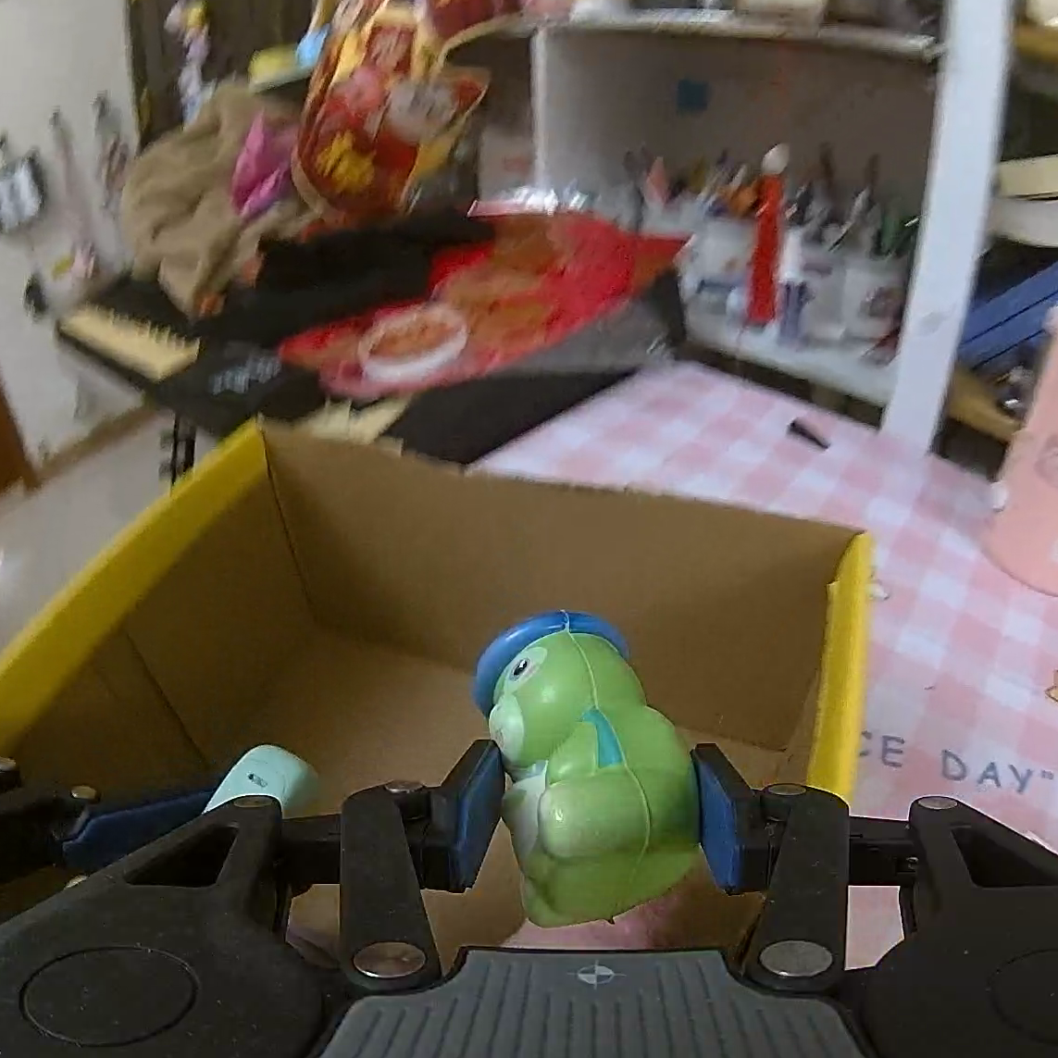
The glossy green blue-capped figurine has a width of 34 mm.
